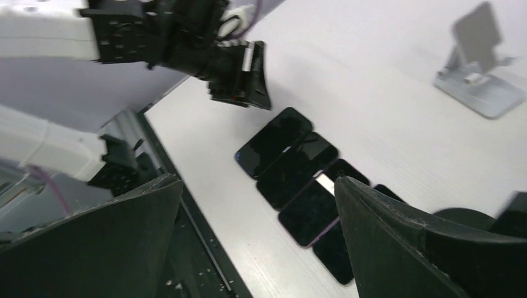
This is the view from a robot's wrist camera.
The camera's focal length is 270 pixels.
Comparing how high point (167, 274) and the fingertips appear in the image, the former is lower.
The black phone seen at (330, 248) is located 11.1 inches from the end effector's fingertips.
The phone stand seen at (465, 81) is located 15.8 inches from the end effector's fingertips.
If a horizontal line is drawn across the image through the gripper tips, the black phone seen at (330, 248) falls below it.
